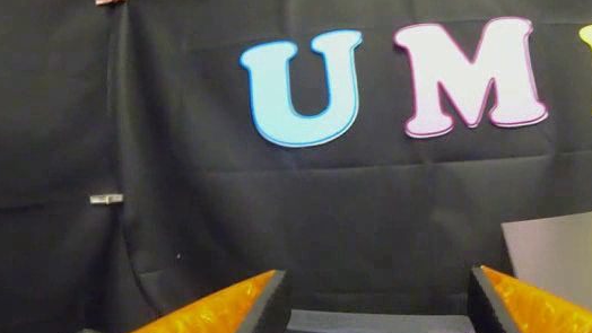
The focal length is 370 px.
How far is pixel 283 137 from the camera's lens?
3.064ft

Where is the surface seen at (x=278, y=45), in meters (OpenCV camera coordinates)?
(-0.056, -0.357, 0.922)

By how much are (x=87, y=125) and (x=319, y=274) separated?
0.855m

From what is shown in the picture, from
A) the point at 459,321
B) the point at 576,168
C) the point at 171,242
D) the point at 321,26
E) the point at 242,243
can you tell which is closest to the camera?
the point at 459,321

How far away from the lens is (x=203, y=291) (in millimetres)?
1084

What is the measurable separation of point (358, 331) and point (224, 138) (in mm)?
659

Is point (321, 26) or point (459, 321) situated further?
point (321, 26)

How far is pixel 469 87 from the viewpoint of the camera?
77.6 centimetres

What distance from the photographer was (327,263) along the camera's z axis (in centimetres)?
92.4

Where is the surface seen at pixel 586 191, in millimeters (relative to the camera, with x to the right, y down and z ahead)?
(690, 91, 693)

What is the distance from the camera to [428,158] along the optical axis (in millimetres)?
823

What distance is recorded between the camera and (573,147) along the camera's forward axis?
27.50 inches

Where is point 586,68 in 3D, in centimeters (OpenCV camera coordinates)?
(69.6, -26.6, 66.4)

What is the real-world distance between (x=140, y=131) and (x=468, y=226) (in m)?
0.982

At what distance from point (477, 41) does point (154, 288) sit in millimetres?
1267

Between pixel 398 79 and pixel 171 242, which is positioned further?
pixel 171 242

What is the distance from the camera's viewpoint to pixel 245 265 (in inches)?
39.54

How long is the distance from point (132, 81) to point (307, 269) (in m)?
0.833

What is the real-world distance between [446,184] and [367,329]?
0.448 metres

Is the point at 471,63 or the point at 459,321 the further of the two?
the point at 471,63

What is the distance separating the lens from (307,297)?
95.1cm

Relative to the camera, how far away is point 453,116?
79.5 cm

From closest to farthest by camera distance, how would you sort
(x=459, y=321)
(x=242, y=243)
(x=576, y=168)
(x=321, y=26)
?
(x=459, y=321) → (x=576, y=168) → (x=321, y=26) → (x=242, y=243)
